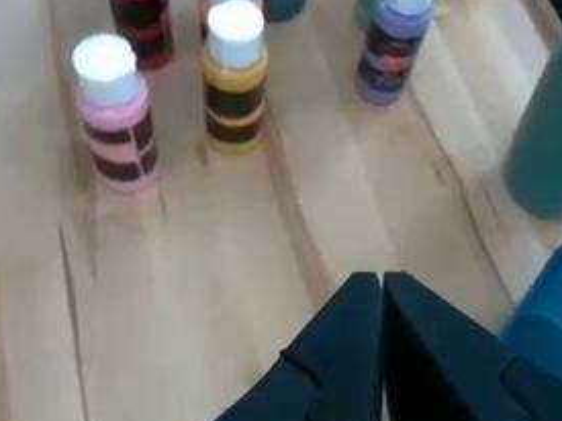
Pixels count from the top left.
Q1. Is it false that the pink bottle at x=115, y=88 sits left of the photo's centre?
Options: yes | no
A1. no

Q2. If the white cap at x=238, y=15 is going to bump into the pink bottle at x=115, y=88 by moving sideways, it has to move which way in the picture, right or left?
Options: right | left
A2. left

